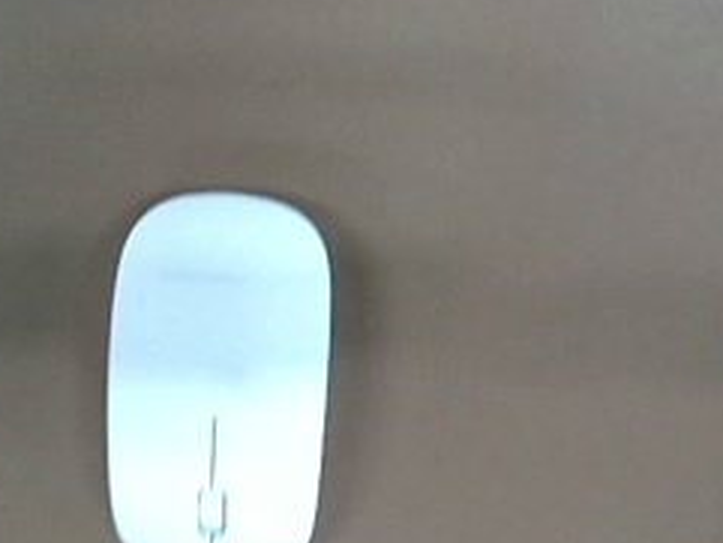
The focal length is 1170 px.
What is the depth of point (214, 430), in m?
0.32
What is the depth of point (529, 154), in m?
0.32
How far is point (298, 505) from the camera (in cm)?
33.0
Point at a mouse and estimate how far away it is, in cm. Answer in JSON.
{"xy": [223, 280], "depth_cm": 31.6}
